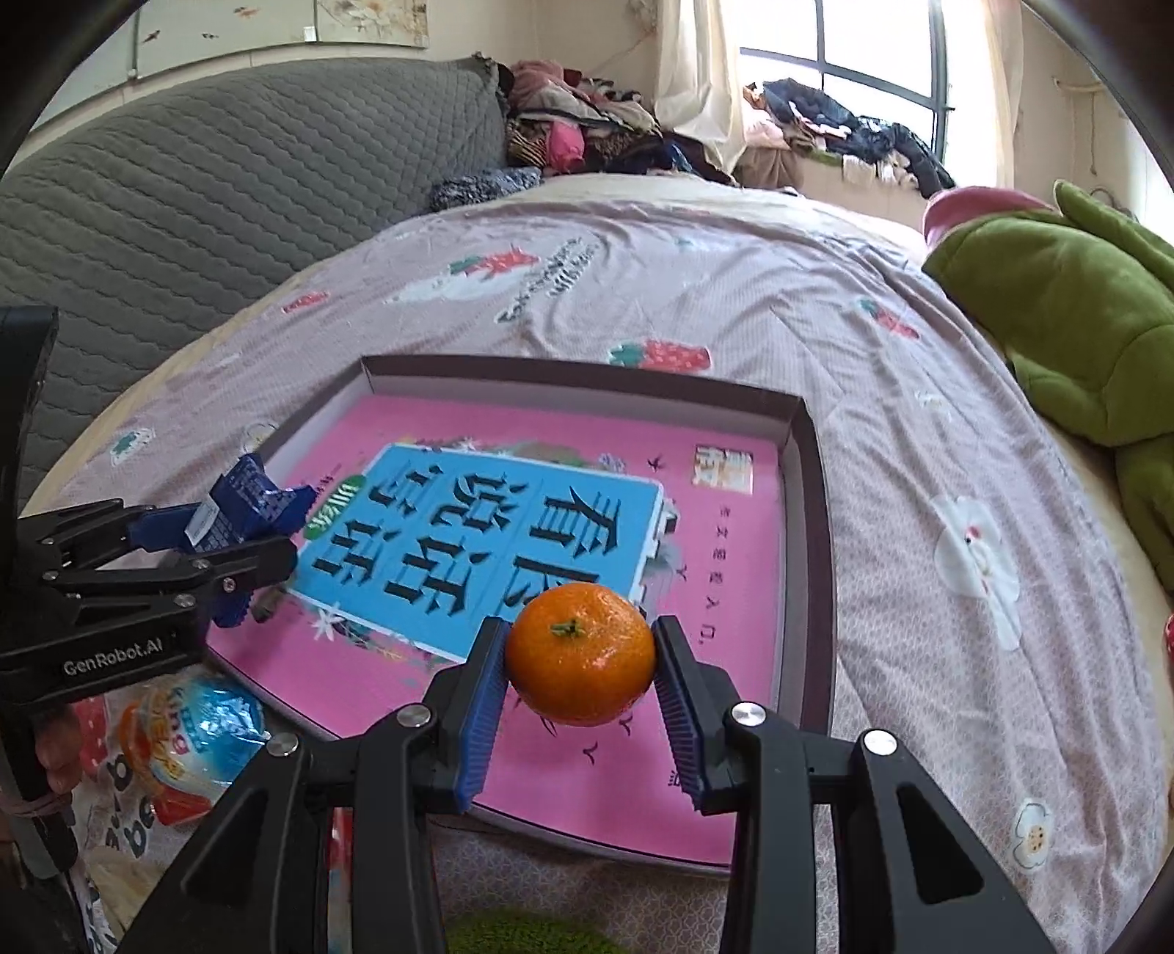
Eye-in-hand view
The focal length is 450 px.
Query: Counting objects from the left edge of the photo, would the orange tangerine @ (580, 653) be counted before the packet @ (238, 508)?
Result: No
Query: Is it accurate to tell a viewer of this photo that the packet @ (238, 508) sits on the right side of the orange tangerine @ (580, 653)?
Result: No
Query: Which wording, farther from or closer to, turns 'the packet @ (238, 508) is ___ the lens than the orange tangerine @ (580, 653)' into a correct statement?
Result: Farther from
